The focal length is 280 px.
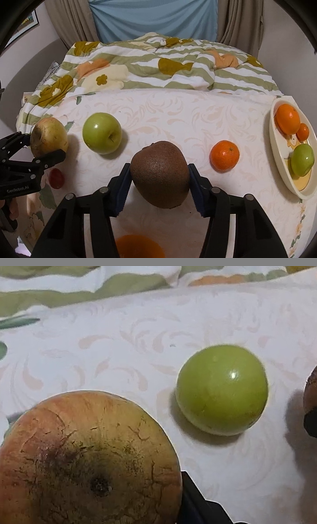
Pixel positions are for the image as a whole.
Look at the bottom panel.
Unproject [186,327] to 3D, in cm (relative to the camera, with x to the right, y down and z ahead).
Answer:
(2.4, -5.4, 22.2)

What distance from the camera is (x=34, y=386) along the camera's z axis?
167 millimetres

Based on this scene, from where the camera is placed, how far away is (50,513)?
2.71 inches

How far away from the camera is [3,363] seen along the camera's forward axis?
0.170 metres

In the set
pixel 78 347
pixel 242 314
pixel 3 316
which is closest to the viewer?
pixel 78 347

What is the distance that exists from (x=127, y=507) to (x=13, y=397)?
12.1cm

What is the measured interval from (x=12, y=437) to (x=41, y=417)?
1.2 cm

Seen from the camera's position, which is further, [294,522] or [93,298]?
[93,298]

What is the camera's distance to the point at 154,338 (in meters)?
0.209

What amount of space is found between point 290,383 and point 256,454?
0.260 ft

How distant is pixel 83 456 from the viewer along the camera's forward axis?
0.078 metres

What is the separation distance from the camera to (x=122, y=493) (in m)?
0.080

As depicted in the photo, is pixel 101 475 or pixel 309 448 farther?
pixel 309 448

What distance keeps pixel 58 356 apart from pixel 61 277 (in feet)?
1.281

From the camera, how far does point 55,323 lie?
0.198m

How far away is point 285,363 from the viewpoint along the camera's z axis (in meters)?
0.231

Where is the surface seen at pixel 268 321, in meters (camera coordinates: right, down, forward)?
(0.112, -0.070, 0.255)

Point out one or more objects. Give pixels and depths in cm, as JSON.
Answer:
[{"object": "large mottled red-yellow apple", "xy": [86, 486], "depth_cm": 7.5}]
